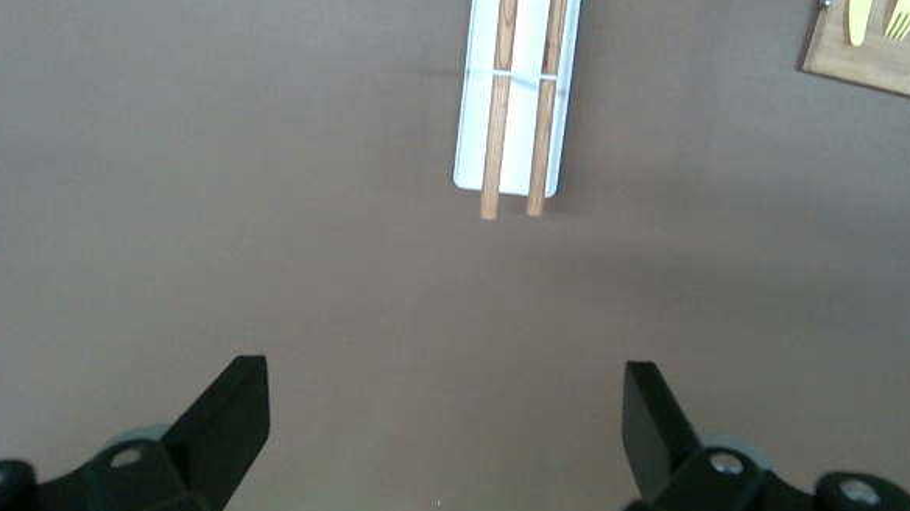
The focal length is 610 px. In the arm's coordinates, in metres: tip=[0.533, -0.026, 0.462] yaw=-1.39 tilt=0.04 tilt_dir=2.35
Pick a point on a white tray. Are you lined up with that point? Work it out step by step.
White tray: pixel (519, 122)
Going straight down, the gripper lands at: (486, 197)
Gap right in the image ~ 0.029 m
Gap up in the image ~ 0.059 m
Image right, in the arm's axes = (cos(yaw), sin(yaw)) = (cos(-1.39), sin(-1.39)) = (0.180, -0.984)
Image up, in the arm's axes = (-sin(yaw), cos(yaw)) = (0.984, 0.180)
Move = gap right * image right + gap up * image up = 0.029 * (0.180, -0.984) + 0.059 * (0.984, 0.180) = (0.063, -0.018) m
Target = tip + move = (0.533, -0.026) + (0.063, -0.018) = (0.596, -0.044) m
Distance to move = sqrt(0.063**2 + (-0.018)**2) = 0.066 m
Lined up (within 0.02 m)? 0.066 >= 0.02, so no
